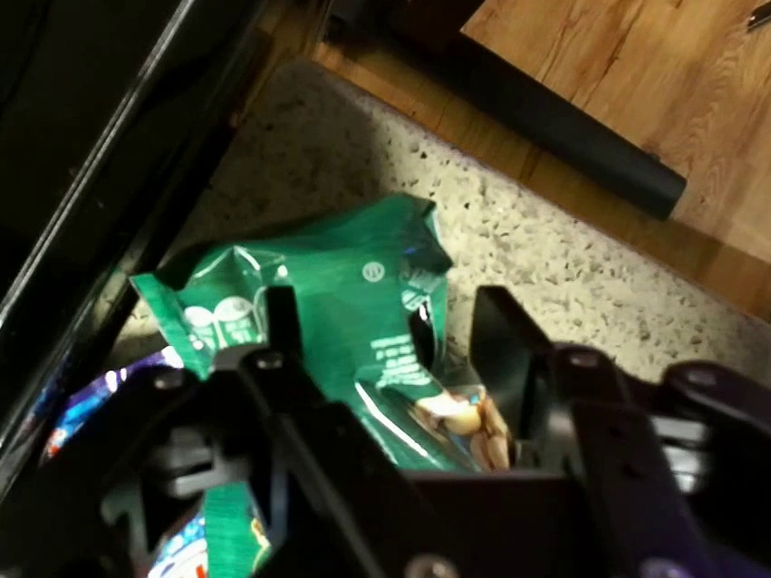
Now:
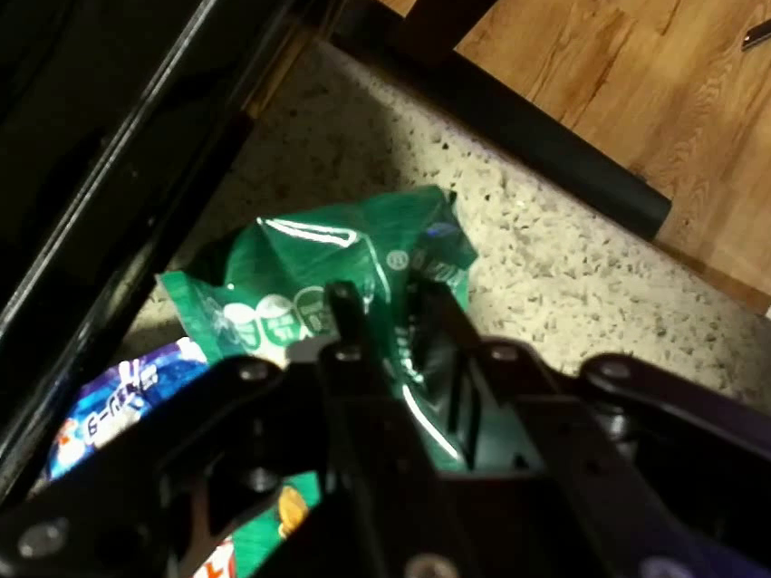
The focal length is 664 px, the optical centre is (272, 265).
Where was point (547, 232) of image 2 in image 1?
[528, 238]
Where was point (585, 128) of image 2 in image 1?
[597, 106]
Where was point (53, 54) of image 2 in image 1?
[20, 87]
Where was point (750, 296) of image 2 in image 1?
[764, 278]
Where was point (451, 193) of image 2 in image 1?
[429, 202]
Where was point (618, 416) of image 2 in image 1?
on the gripper
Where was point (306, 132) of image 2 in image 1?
[283, 146]
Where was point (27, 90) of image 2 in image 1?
out of view
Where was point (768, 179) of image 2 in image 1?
out of view
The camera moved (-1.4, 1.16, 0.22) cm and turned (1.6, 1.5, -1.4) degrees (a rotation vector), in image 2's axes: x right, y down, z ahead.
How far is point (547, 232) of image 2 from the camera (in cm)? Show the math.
Same point in image 1: (528, 238)
Lens distortion: small
Corrected for the turn = (528, 238) rotated by (-1.6, -1.5, 1.4) degrees = (508, 263)
Shift in x = 508 - 547 = -39 px
Pixels from centre = 508 - 272 = 236 px
Depth = (focal length * move right - pixels from centre * move ahead) / shift = (664 * (-1.4) - 236 * 0.22) / (-39) = (-929.6 - 51.92) / (-39) = -981.52 / (-39) = 25.2 cm
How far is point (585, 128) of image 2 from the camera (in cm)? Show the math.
Same point in image 1: (597, 106)
Lens distortion: small
Corrected for the turn = (597, 106) rotated by (-1.6, -1.5, 1.4) degrees = (577, 135)
Shift in x = 577 - 585 = -8 px, too small to triangulate
Estimated depth ≈ 114.9 cm
